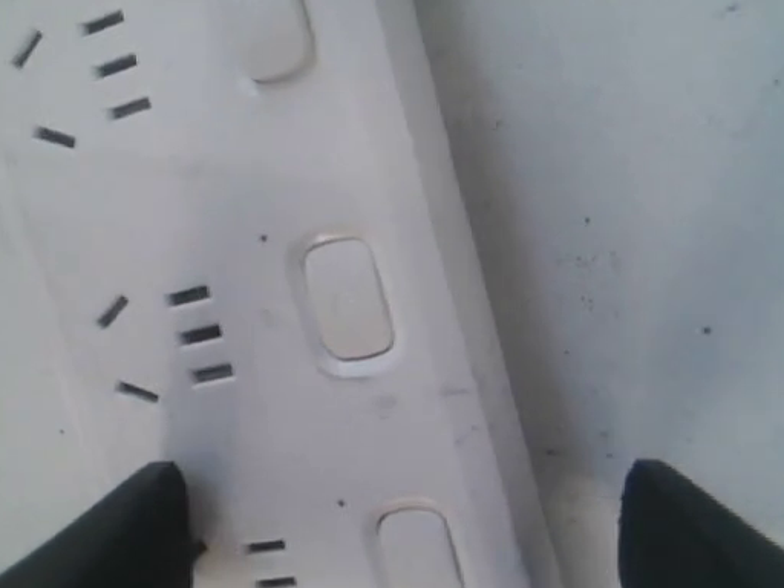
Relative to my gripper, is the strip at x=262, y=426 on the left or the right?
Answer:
Left, that's it.
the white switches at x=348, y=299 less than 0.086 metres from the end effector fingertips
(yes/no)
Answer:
Yes.
